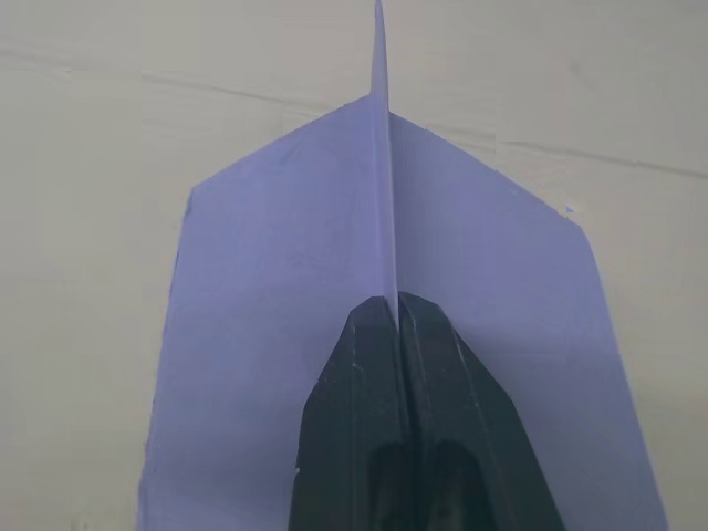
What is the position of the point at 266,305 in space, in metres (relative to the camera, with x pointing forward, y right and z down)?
(0.115, -0.023, 0.012)

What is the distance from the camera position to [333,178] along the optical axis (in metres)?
0.127

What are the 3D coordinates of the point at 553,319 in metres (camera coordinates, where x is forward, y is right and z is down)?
(0.117, 0.054, 0.015)

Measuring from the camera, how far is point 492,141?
0.892 feet

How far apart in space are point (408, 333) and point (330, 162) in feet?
0.234

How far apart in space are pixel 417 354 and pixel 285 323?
4.8cm

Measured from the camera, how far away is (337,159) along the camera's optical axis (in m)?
0.129

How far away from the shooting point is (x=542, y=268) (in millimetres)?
121

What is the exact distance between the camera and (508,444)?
0.060m

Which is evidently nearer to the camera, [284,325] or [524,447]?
[524,447]

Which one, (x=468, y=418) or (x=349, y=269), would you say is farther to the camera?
(x=349, y=269)

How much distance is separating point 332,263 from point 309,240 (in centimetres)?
1.3

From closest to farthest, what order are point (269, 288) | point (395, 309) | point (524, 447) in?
point (524, 447) → point (395, 309) → point (269, 288)

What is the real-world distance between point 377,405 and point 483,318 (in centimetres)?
6.4

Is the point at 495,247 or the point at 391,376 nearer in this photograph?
the point at 391,376

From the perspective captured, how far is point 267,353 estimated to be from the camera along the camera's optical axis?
0.107 meters

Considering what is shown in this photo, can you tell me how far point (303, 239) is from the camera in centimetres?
12.3

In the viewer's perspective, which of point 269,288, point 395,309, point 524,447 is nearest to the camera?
point 524,447

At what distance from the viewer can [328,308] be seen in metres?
0.106

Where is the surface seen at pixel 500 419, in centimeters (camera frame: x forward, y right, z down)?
(6.2, 2.1, 2.3)

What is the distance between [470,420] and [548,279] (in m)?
0.071

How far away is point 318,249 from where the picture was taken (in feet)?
0.389
